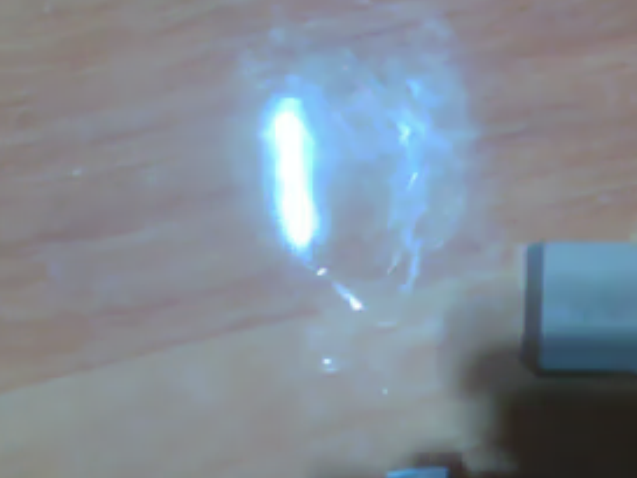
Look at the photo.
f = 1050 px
Please tell me the depth of the point at column 136, row 376 as seen from the camera.
Answer:
Roughly 25.6 cm from the viewpoint.
how far away is the point at column 502, row 134 from the camera in this shot
Answer:
Estimated at 25.1 cm.
Let me know the depth of the point at column 579, row 141.
Answer:
It's roughly 25.0 cm from the lens.
From this vantage point, how far off is the point at column 239, row 294?
Answer:
The depth is 25.5 cm.
